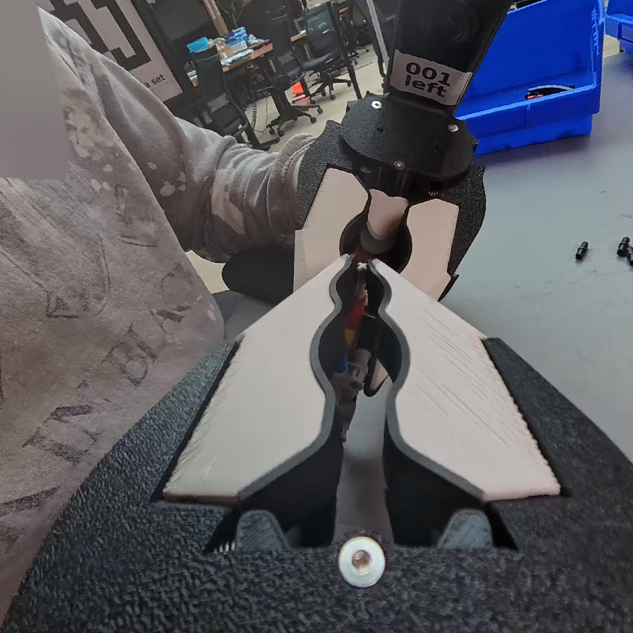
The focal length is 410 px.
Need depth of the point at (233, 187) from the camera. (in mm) 420
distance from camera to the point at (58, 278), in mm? 265
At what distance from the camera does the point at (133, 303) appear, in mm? 314
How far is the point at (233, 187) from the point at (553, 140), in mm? 349
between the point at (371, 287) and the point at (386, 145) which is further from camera point at (386, 145)
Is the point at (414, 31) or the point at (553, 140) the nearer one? point at (414, 31)
